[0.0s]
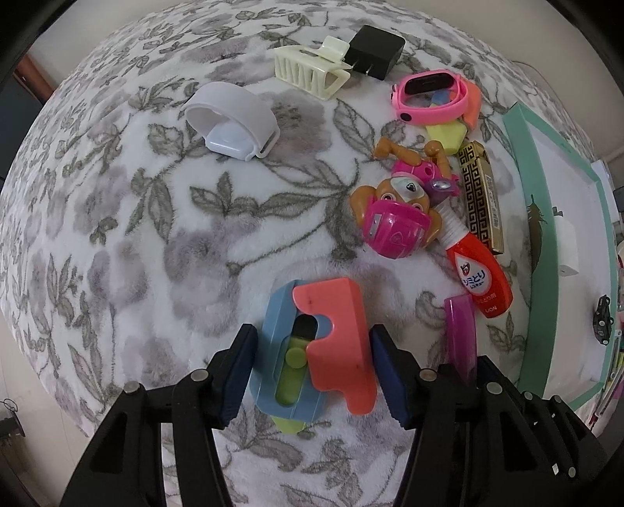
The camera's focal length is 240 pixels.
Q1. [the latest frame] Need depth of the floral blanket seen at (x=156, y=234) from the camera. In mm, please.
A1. The z-distance from the camera to the floral blanket seen at (x=156, y=234) is 127 mm.

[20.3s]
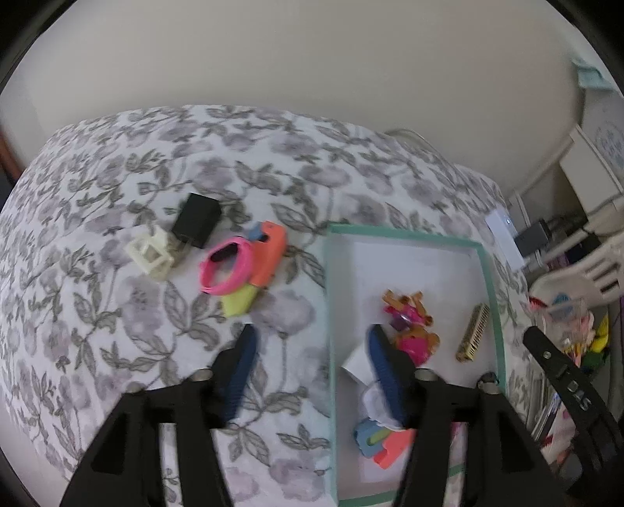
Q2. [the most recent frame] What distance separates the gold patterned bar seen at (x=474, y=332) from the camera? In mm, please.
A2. From the lens, the gold patterned bar seen at (x=474, y=332) is about 231 mm away.

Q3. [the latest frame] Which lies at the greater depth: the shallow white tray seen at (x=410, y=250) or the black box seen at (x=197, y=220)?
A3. Of the pair the shallow white tray seen at (x=410, y=250) and the black box seen at (x=197, y=220), the one farther out is the shallow white tray.

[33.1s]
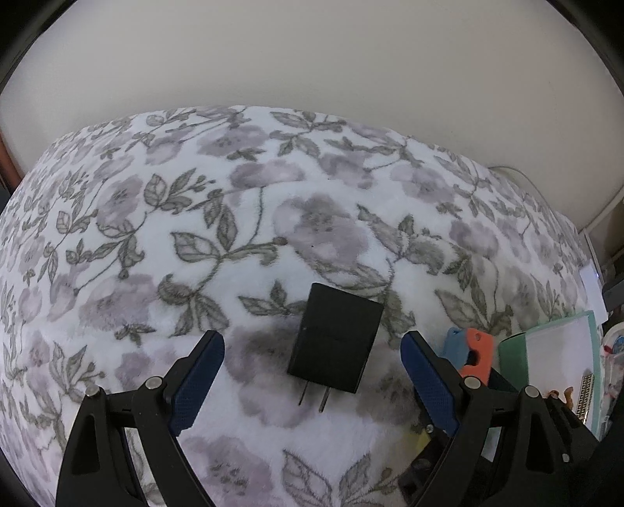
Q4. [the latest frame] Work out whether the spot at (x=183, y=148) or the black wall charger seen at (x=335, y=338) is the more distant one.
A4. In terms of distance to the camera, between the spot at (x=183, y=148) and the black wall charger seen at (x=335, y=338) the larger belongs to the spot at (x=183, y=148).

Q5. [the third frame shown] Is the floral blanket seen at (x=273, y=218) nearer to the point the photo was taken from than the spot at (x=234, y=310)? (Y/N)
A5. N

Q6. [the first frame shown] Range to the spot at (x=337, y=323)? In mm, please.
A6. The distance from the camera to the spot at (x=337, y=323) is 103 mm.

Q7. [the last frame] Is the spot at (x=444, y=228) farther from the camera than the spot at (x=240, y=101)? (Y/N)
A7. N

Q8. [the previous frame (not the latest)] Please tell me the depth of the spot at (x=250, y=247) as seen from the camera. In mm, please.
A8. The camera sees the spot at (x=250, y=247) at a depth of 218 mm.

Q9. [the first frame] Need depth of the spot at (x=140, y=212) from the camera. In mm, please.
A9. The distance between the camera and the spot at (x=140, y=212) comes out to 129 mm.

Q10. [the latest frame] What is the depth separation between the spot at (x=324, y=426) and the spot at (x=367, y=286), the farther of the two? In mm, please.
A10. Along the viewing axis, the spot at (x=367, y=286) lies beyond the spot at (x=324, y=426) by 43 mm.

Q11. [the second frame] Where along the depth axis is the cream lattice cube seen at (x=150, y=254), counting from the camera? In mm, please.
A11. From where the picture was taken, the cream lattice cube seen at (x=150, y=254) is about 210 mm away.

